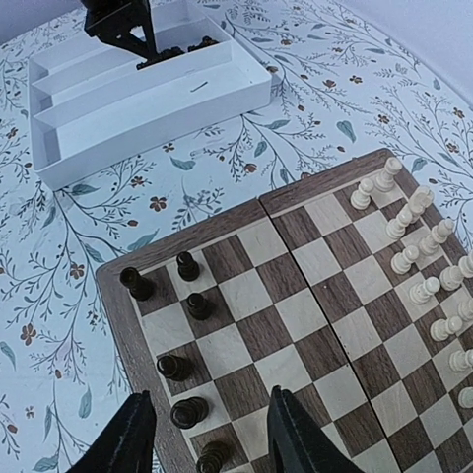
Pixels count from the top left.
Along the approach direction, how far must the gripper still advance to reach the dark pawn near [190, 411] (mm)? 42 millimeters.
Compared with the jaws, is the board near [315, 317] on the left or the right? Right, that's it.
For alignment with the white tray near [101, 110], how much vertical motion in the tool frame does the gripper need (mm)? Move 62 millimeters up.
Up or down, and how much, to bring the fingers in line with the dark pawn near [190, 411] in the wrist camera picture (mm)? 63 millimeters down relative to the gripper axis.
